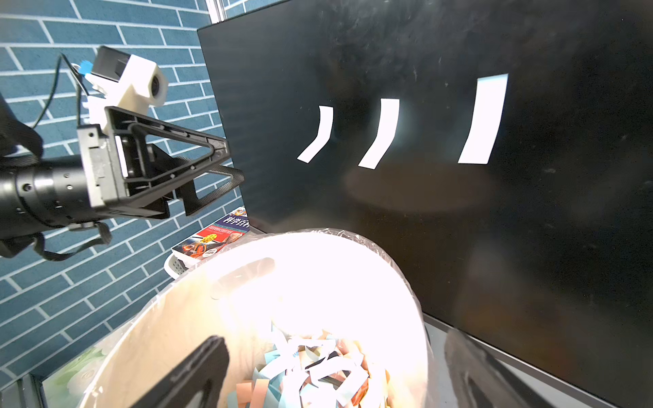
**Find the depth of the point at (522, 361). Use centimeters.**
26.2 cm

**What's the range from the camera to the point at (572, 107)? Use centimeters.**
16.0 cm

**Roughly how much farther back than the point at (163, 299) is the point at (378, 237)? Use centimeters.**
7.4 cm

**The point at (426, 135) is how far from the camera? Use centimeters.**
22.4 cm

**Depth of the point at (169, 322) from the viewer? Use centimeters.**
24.6 cm

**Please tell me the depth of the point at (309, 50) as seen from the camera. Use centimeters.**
26.2 cm

